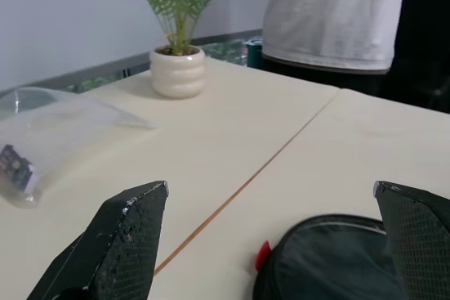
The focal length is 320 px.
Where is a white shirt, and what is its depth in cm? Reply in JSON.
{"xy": [331, 19], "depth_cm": 82.8}
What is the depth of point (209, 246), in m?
0.291
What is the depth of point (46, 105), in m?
0.434
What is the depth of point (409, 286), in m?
0.083
